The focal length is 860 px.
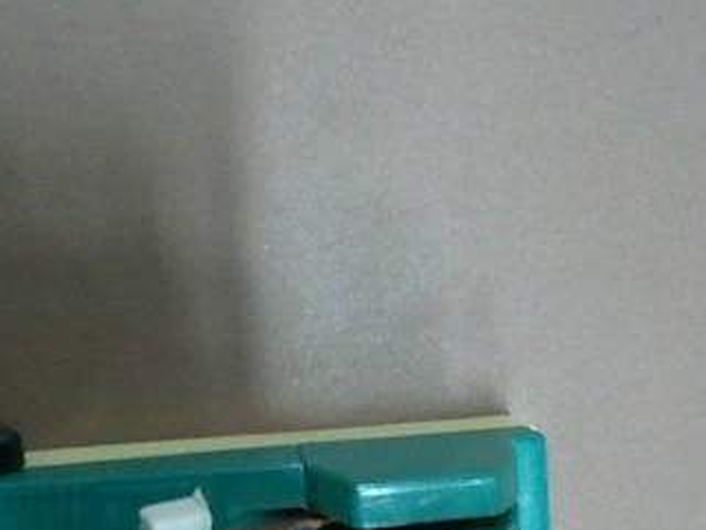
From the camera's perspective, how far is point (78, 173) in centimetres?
18.5

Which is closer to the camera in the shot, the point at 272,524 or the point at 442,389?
the point at 272,524

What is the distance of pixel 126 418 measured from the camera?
0.19 m

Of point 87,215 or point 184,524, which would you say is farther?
point 87,215

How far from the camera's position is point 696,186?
0.21 meters

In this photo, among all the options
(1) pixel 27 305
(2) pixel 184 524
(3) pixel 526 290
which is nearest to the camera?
(2) pixel 184 524

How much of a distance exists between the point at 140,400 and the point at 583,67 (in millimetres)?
129

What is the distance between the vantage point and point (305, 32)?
194 mm

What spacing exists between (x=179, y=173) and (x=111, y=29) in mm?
35

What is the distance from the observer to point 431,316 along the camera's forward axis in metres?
0.20

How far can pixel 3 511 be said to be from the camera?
155mm

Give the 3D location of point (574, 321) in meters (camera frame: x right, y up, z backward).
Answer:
(0.052, -0.013, -0.205)

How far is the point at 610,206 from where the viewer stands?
207mm

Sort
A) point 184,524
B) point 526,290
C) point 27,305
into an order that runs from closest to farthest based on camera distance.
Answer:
point 184,524 → point 27,305 → point 526,290

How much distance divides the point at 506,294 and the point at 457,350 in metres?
0.02

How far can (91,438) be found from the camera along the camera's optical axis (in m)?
0.18

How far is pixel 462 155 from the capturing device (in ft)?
0.66

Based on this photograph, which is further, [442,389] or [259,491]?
[442,389]

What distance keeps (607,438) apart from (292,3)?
12.6 centimetres

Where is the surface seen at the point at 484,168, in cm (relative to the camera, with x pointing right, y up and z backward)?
(3.0, 2.2, -20.1)

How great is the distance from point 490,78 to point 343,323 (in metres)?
0.07

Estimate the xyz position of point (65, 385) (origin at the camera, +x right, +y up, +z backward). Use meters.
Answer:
(-0.063, -0.026, -0.184)
